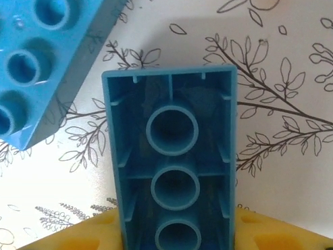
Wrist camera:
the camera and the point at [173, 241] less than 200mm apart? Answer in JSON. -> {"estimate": true}
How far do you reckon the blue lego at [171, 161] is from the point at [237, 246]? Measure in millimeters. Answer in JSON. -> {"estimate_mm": 28}
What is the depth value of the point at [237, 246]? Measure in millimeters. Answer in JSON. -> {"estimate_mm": 69}
